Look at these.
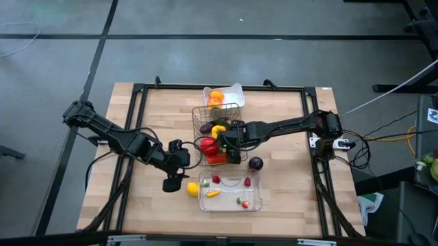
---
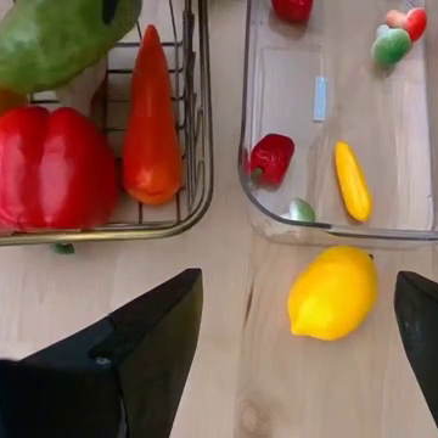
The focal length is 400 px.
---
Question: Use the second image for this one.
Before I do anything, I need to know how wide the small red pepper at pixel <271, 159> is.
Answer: approximately 2.8 centimeters

